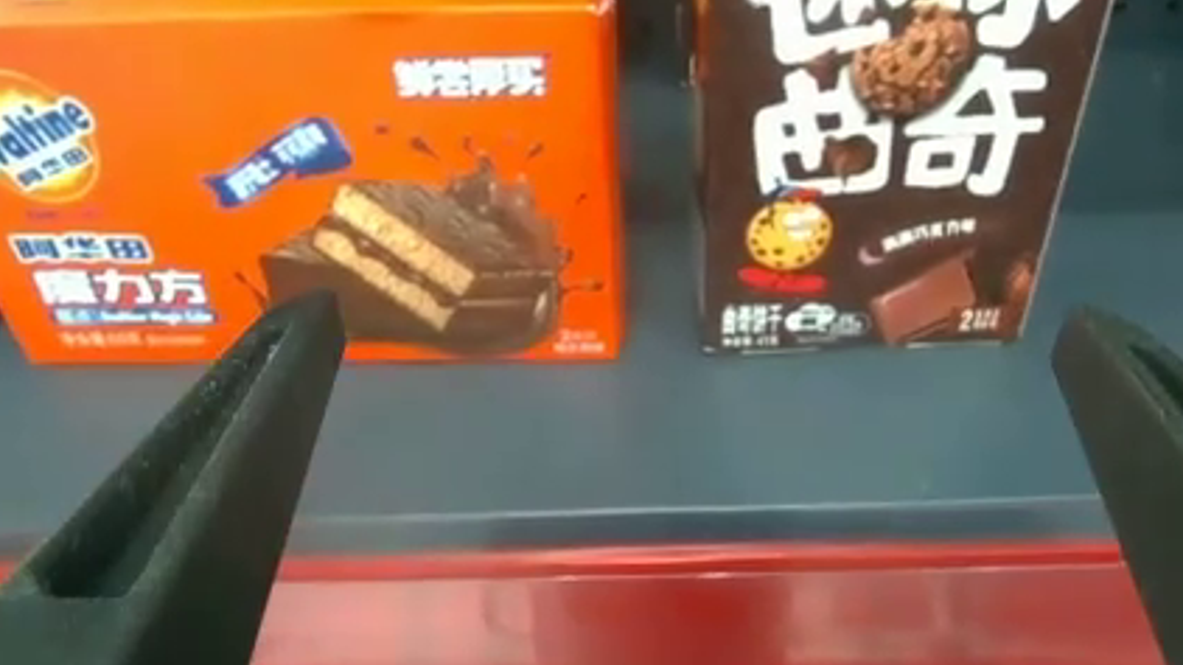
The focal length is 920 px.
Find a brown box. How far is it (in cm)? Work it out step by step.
Location: (906, 105)
Endpoints: (702, 109), (1083, 109)
Span in the image = 1083 - 702 = 381 px
Real span ≈ 9.1 cm
Depth = focal length * real span / span in the image = 920 * 9.1 / 381 = 22.0 cm
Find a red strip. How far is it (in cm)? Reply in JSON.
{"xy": [626, 624], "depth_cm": 21.2}
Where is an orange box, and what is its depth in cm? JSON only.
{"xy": [262, 161], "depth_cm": 22.0}
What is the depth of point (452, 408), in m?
0.246
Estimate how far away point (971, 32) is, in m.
0.201
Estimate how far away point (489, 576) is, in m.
0.211
